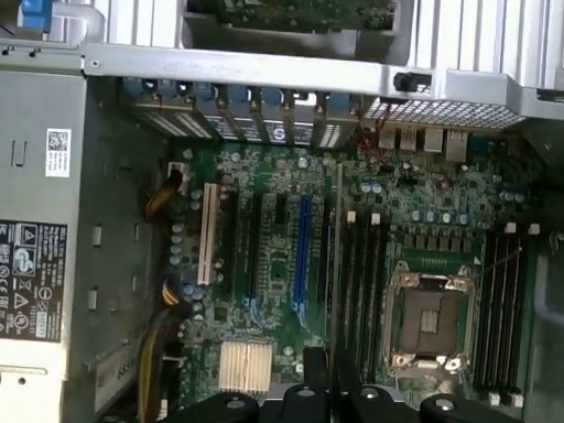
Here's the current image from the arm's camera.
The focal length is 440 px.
camera depth of the spot at pixel (166, 308) (inches) ... 12.2
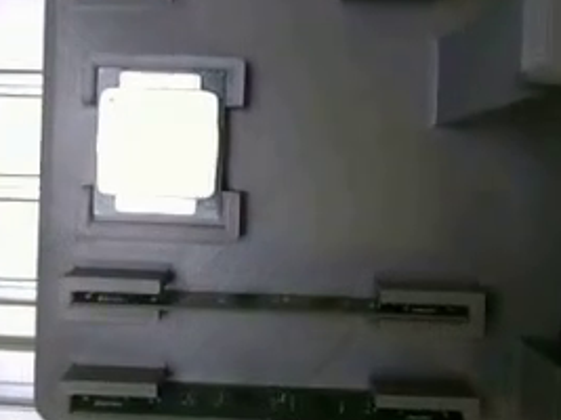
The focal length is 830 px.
camera depth of the spot at pixel (354, 116) (inches) ... 11.9
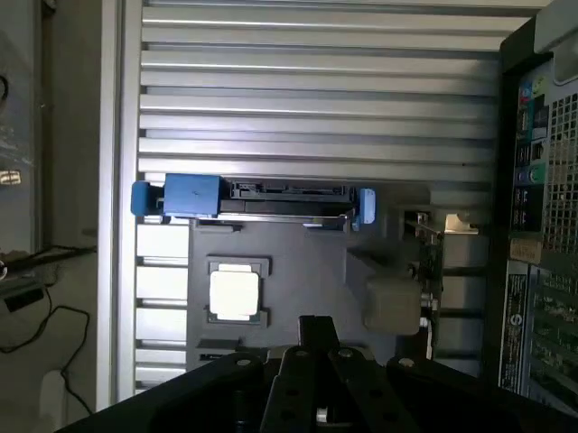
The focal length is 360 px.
camera depth of the spot at pixel (26, 250) (inches) ... 42.5
